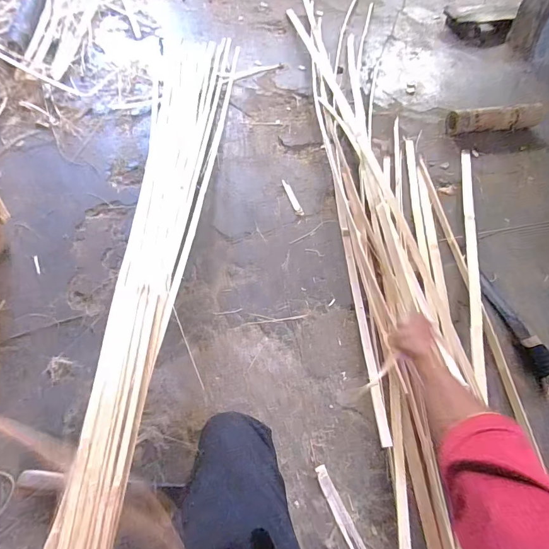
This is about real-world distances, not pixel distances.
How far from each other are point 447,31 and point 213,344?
163.3cm

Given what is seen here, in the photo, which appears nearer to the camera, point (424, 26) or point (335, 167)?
point (335, 167)

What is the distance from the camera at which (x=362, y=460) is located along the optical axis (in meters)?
0.713

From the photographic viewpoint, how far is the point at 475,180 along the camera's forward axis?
111.6 cm

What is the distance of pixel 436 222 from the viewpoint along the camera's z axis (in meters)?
1.021

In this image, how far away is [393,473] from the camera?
2.257ft

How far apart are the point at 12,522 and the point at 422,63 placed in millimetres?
1838

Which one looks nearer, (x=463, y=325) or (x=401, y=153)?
(x=463, y=325)

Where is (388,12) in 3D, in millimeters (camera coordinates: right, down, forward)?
(502, -1150, 1617)

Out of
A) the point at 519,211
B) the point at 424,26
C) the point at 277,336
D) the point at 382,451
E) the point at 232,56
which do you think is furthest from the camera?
the point at 424,26

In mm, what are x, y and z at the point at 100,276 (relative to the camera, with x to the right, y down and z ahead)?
(-428, 5, 908)

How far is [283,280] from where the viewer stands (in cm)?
92.3

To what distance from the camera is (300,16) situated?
156.9cm

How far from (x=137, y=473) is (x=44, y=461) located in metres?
0.182

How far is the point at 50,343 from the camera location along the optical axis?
806 millimetres

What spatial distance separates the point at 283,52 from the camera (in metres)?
1.453

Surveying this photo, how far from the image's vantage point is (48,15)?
4.646ft

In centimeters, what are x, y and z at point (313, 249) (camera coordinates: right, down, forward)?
(10.4, -6.7, 97.5)

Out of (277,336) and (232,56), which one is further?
(232,56)

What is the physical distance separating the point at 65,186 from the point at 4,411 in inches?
24.24

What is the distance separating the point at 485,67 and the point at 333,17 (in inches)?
25.83

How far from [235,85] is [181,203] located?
655 millimetres

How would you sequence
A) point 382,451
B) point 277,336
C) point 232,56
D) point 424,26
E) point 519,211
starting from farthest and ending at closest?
point 424,26
point 232,56
point 519,211
point 277,336
point 382,451
